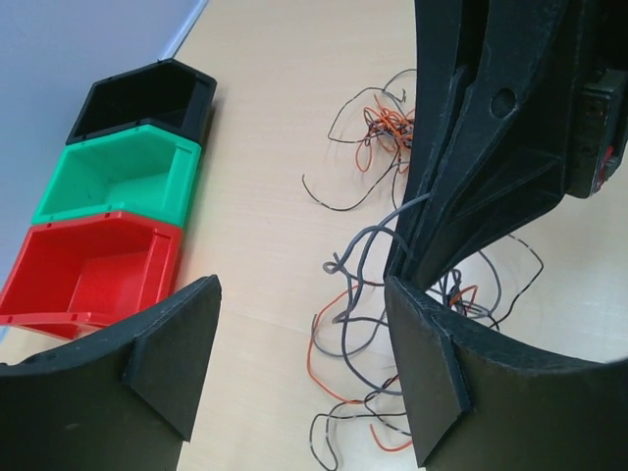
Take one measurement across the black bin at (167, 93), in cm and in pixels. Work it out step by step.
True size ≈ 18.3 cm
Edge pixels: (84, 102), (210, 102)
Size in the image = 210 - 84 = 126 px
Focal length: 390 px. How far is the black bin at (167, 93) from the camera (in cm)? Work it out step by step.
Distance from the camera = focal length × true size / size in the image = 390 × 18.3 / 126 = 56.6 cm
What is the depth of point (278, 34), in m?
0.594
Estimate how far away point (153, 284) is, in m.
0.400
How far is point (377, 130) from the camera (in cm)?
43.8
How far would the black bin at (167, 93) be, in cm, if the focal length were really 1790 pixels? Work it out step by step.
Distance from the camera = focal length × true size / size in the image = 1790 × 18.3 / 126 = 260.0 cm
